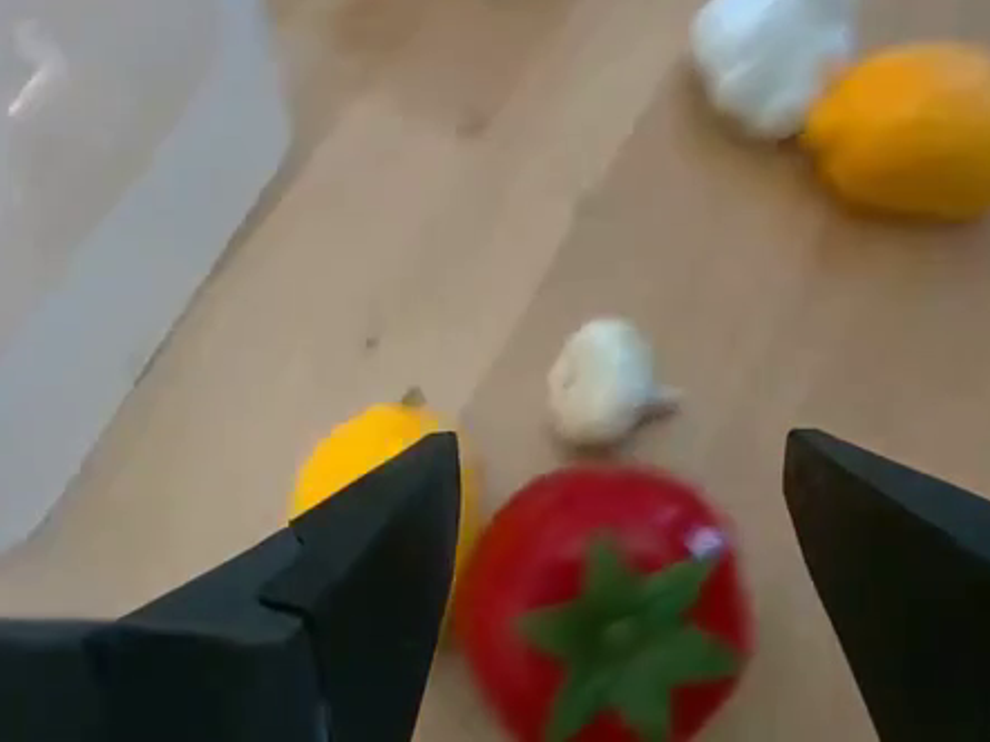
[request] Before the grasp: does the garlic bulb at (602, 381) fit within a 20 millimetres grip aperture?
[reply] no
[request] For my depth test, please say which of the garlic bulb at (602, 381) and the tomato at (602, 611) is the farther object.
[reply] the garlic bulb
